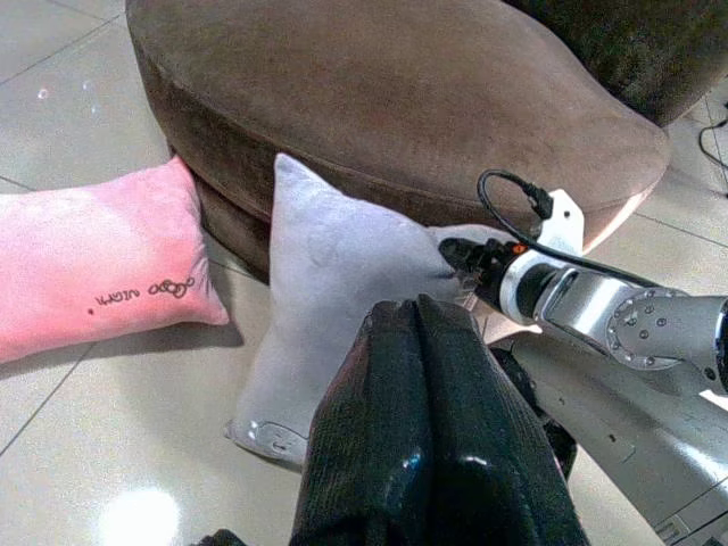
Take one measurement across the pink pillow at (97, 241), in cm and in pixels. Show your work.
Physical span ~ 21.0 cm
Opposite edges: (88, 187), (113, 336)
Span in the image = sqrt((113 - 88)**2 + (336 - 187)**2) = 151 px
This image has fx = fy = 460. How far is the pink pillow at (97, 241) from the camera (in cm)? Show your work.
Distance from the camera = focal length * physical span / span in the image = 460 * 21.0 / 151 = 64.0 cm
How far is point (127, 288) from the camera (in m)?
0.584
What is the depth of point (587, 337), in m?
0.311
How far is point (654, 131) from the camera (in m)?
0.608
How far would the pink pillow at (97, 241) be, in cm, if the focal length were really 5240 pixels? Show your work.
Distance from the camera = focal length * physical span / span in the image = 5240 * 21.0 / 151 = 728.7 cm
